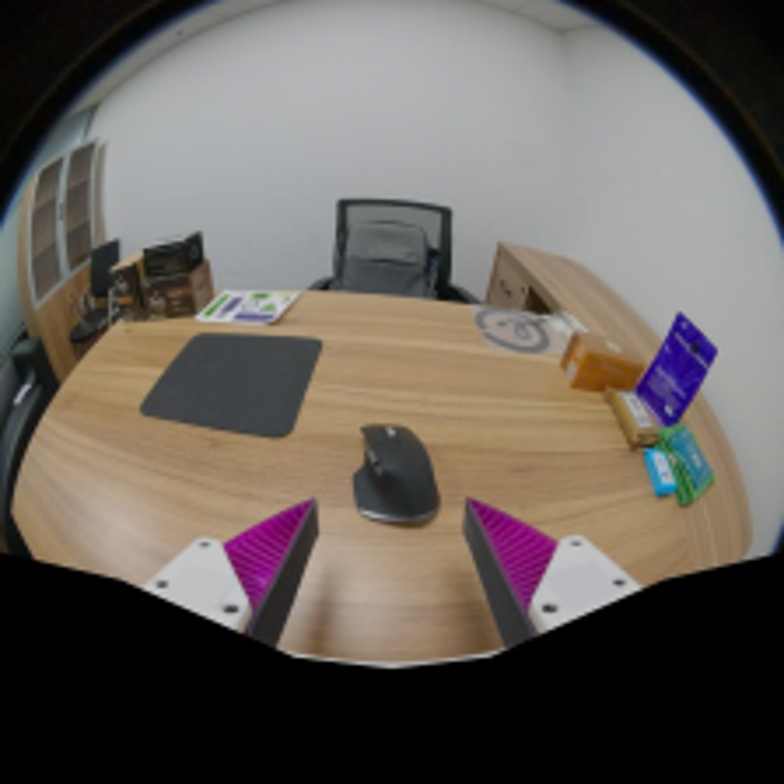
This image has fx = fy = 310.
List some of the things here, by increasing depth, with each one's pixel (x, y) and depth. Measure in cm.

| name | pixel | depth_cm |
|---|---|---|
| black computer mouse | [397, 484] | 27.0 |
| brown cardboard box | [642, 428] | 35.0 |
| black mouse pad | [218, 383] | 39.1 |
| brown cardboard box | [593, 362] | 42.1 |
| brown cardboard box | [176, 295] | 49.0 |
| black office chair | [379, 246] | 91.9 |

